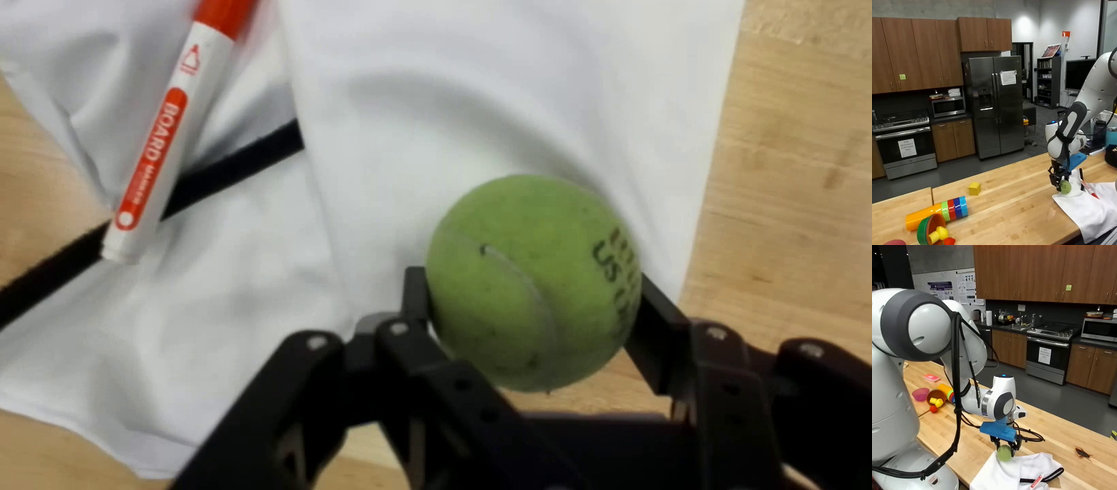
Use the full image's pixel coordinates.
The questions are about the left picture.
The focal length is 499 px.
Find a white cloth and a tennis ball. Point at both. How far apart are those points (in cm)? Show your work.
White cloth: at (396, 198), depth ~ 19.1 cm
Tennis ball: at (533, 280), depth ~ 11.9 cm
Offset in the image plane ~ 4.7 cm
Depth offset = 19.1 - 11.9 = 7.2 cm
Distance = sqrt(offset in the image plane**2 + depth offset**2) = sqrt(4.7**2 + 7.2**2) = 8.6 cm
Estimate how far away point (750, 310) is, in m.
0.227
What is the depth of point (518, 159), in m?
0.189
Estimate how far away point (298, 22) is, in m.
0.186
